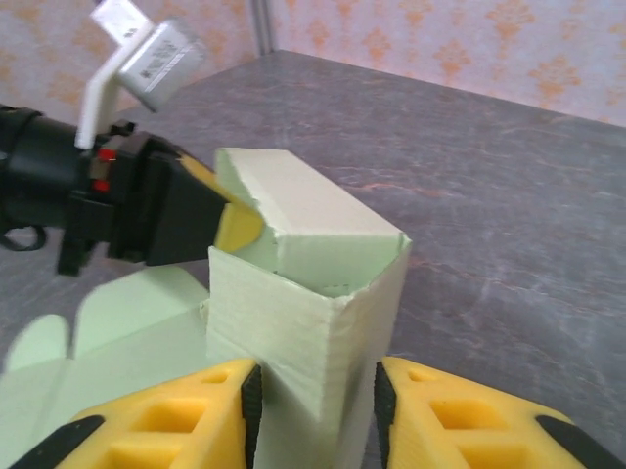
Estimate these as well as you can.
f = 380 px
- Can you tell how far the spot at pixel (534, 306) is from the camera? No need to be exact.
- Looks like 27 cm.
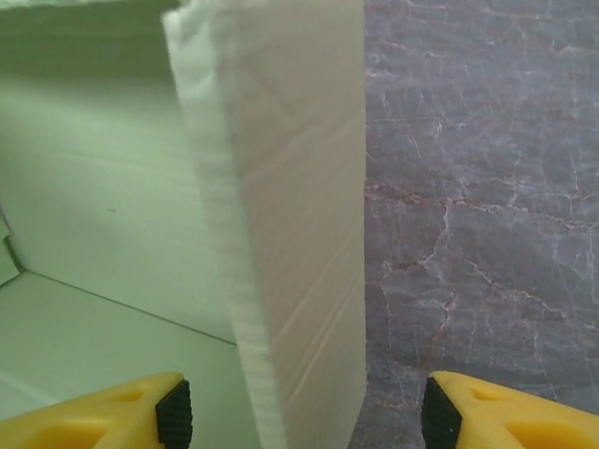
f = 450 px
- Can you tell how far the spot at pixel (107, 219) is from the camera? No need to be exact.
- Looks like 14 cm.
